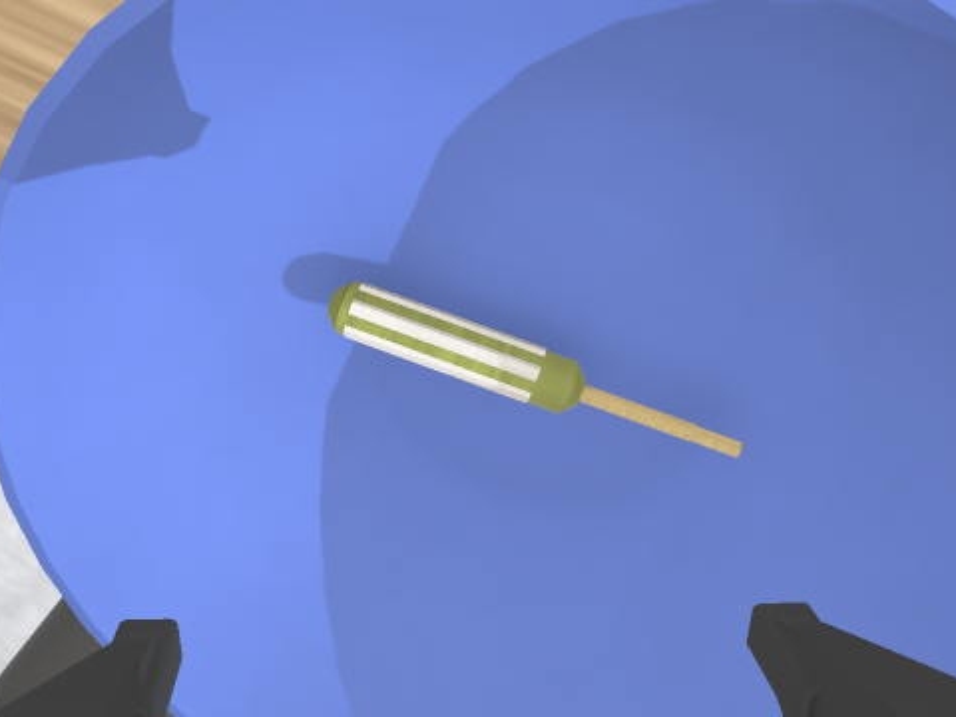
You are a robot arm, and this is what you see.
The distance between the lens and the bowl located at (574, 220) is 17.4 cm.
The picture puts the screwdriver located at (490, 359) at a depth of 18.0 cm.
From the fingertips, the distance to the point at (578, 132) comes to 9.4 cm.
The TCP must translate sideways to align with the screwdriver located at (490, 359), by 1.2 cm right.
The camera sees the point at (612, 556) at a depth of 21.1 cm.
